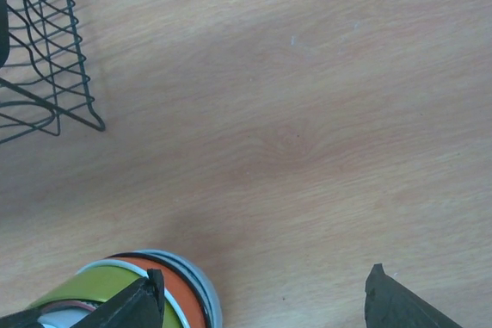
1. The yellow-green bowl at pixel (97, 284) and the dish rack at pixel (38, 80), which one is more close to the robot fingers?
My pick is the yellow-green bowl.
